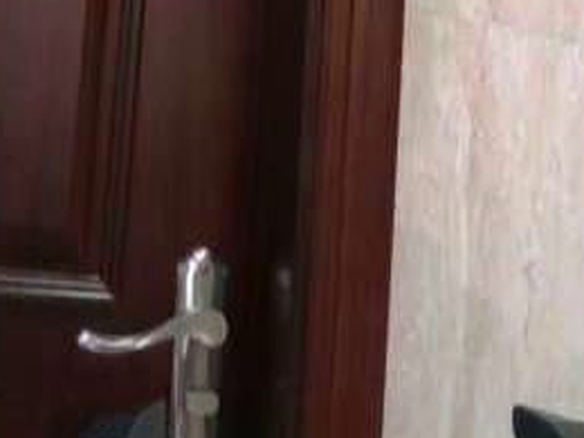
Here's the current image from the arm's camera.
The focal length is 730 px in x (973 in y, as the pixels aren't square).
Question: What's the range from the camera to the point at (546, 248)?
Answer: 634 millimetres

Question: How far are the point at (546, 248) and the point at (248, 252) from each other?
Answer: 260 millimetres

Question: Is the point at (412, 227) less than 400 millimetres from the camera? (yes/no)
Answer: no

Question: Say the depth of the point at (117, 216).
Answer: 604 millimetres

